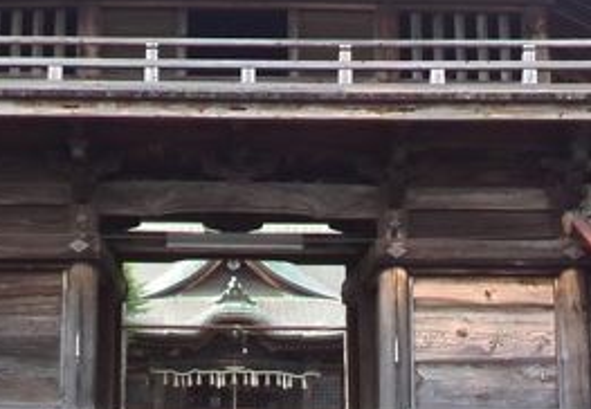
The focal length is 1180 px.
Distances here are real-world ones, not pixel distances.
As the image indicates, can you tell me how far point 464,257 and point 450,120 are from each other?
1.60m

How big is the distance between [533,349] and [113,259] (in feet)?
15.0

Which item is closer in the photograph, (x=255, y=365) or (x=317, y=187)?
(x=317, y=187)

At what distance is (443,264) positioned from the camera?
1118cm

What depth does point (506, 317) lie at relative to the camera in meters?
11.2

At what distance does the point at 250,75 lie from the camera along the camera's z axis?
1029cm

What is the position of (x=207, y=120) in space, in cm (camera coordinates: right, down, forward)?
(-75, -72, 999)

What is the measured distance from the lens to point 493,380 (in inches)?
438

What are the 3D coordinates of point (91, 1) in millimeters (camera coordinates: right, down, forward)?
(-2025, -2013, 11502)

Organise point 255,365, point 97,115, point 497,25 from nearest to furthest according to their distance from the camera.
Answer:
point 97,115
point 497,25
point 255,365

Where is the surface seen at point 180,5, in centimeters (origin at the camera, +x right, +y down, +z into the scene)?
(-114, -198, 1161)

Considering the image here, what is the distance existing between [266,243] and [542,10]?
3.62 m

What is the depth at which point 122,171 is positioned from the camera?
1124 centimetres

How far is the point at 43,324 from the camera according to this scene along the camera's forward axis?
10.9 meters

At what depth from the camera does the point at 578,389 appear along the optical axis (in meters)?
11.0

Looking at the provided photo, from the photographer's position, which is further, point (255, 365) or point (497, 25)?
point (255, 365)

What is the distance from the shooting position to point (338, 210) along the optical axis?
37.0ft

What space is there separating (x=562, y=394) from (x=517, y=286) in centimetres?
104

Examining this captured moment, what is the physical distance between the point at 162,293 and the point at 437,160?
2529 cm

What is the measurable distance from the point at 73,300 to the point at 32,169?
1.29 metres

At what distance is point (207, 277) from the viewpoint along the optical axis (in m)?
37.3

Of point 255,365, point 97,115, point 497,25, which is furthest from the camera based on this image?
point 255,365
